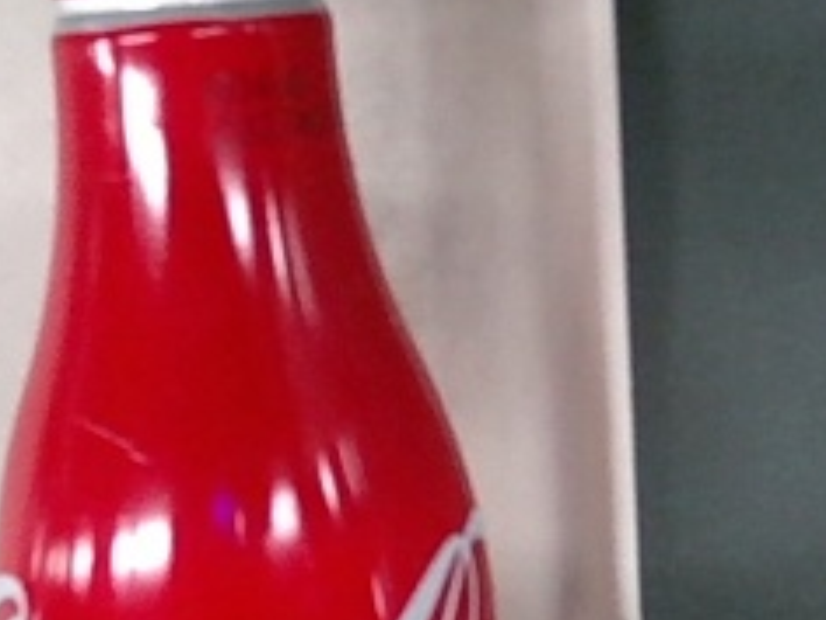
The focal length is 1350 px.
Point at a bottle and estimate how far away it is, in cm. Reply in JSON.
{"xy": [239, 593], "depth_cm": 11.4}
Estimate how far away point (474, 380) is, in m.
0.184
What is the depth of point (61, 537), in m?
0.119
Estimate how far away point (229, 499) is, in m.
0.115
